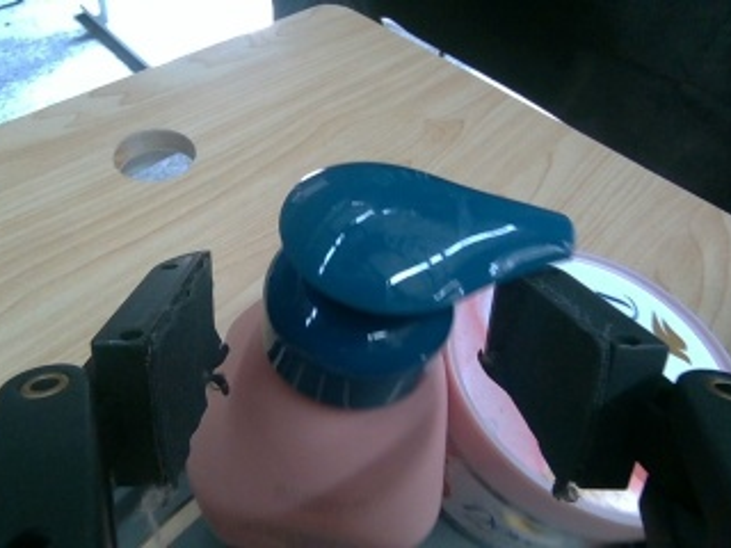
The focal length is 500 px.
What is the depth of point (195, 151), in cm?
31.5
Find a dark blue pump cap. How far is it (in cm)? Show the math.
Position in the image: (350, 355)
Endpoints: (266, 315), (424, 368)
Apparent size = sqrt((424 - 266)^2 + (368 - 315)^2) = 167 px
Real size: about 2.7 cm
Depth = focal length * real size / apparent size = 500 * 2.7 / 167 = 8.1 cm
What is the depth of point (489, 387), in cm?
15.0
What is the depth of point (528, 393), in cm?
8.7
